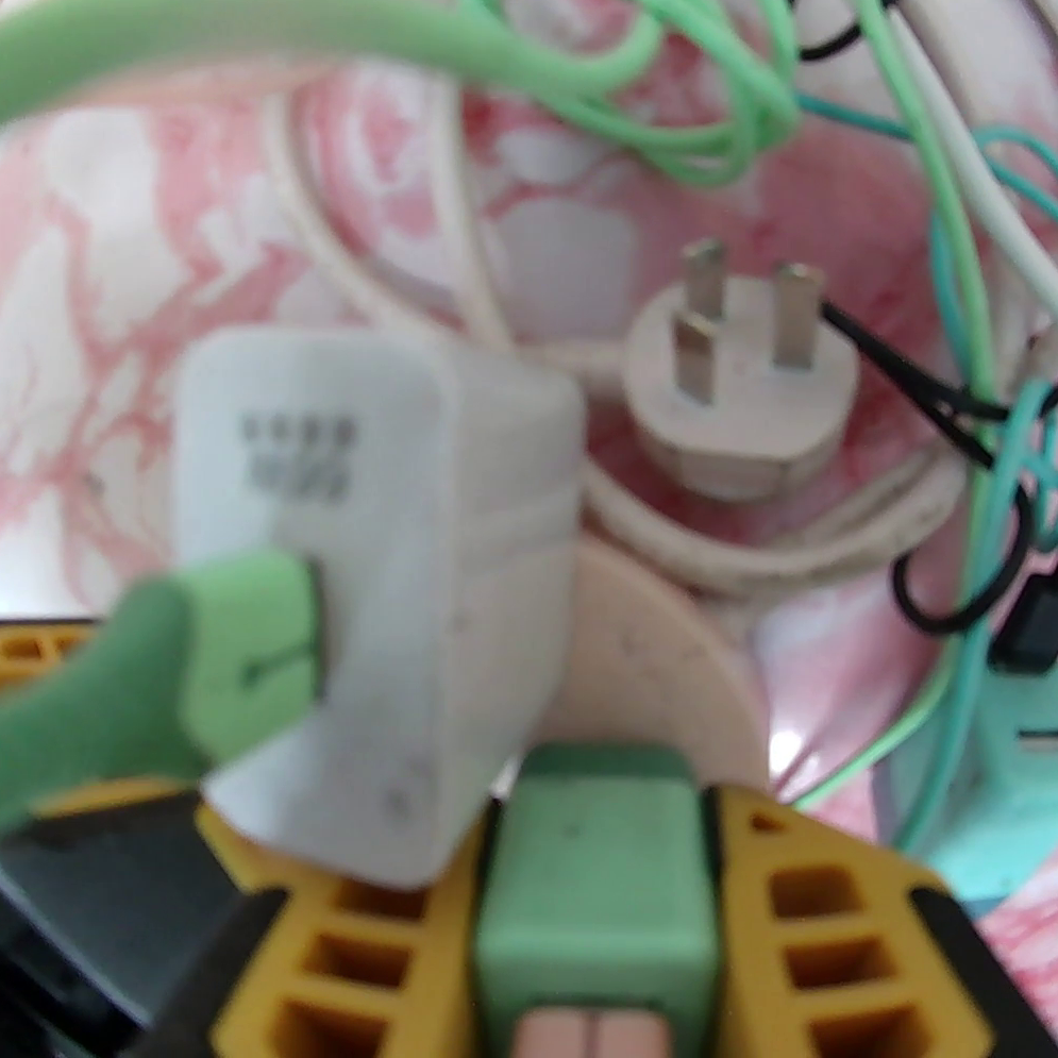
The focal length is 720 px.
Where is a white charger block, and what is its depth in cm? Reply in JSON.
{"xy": [418, 463], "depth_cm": 5.2}
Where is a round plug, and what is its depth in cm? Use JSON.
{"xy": [740, 386], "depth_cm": 10.3}
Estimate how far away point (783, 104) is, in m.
0.09
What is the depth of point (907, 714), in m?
0.13
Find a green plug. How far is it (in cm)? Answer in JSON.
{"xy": [205, 658], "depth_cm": 4.7}
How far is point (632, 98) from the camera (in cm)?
12.0
